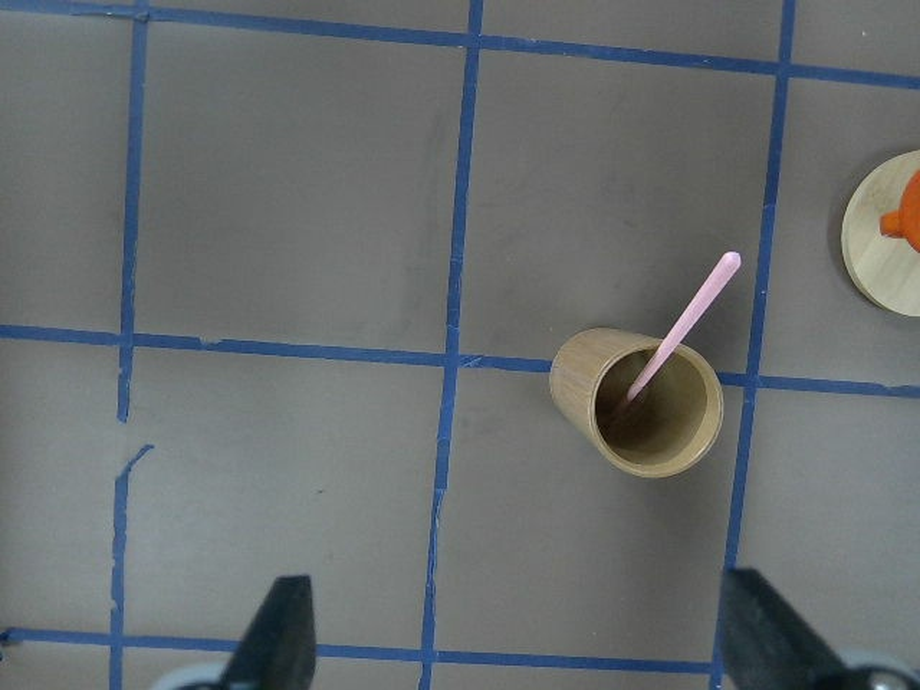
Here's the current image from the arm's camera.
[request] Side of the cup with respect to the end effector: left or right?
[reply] right
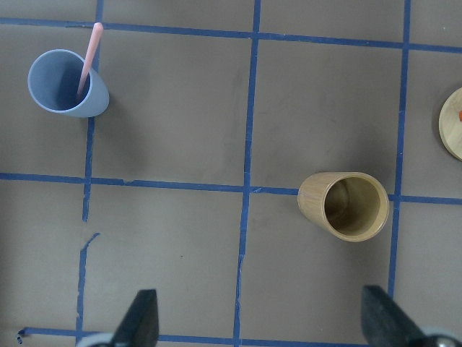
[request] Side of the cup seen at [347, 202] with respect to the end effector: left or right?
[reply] right
